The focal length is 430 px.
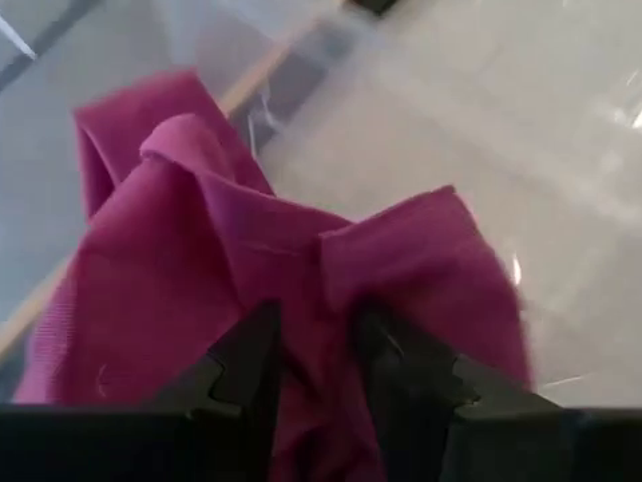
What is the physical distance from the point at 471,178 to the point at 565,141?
5.7 centimetres

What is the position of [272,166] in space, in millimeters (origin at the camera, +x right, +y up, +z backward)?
(-30, 44, -257)

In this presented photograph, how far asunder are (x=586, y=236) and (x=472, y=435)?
0.216 metres

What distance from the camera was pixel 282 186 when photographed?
0.826 feet

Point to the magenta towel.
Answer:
(199, 268)

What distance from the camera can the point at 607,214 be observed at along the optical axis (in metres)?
0.239

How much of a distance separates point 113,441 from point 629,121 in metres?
0.303

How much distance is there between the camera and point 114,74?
28.6cm

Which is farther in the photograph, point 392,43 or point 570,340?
point 392,43

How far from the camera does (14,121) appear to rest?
280 mm

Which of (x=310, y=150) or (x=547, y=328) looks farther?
(x=310, y=150)

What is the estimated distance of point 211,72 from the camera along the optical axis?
0.917 ft

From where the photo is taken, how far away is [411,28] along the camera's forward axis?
11.13 inches

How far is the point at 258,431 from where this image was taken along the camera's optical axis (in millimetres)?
64

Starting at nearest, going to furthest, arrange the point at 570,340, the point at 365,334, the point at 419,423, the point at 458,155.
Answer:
the point at 419,423
the point at 365,334
the point at 570,340
the point at 458,155

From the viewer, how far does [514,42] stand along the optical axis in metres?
0.276

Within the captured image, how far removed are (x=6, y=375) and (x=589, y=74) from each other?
1.230 feet

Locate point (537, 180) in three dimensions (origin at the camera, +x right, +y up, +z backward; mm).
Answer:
(117, 33, -246)
